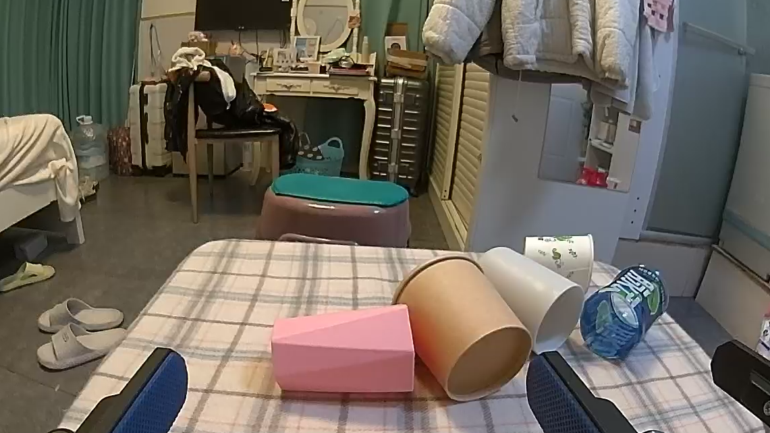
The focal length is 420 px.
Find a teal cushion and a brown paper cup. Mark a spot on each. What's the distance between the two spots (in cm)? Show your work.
Teal cushion: pixel (301, 185), depth ≈ 95.1 cm
Brown paper cup: pixel (470, 340), depth ≈ 26.0 cm
Difference in the image plane ≈ 27.0 cm
Depth difference = 95.1 − 26.0 = 69.1 cm
Straight-line distance = √(difference in the image plane² + depth difference²) = √(27.0² + 69.1²) = 74.2 cm
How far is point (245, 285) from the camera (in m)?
0.43
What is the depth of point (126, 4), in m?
2.56
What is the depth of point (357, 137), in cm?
256.1
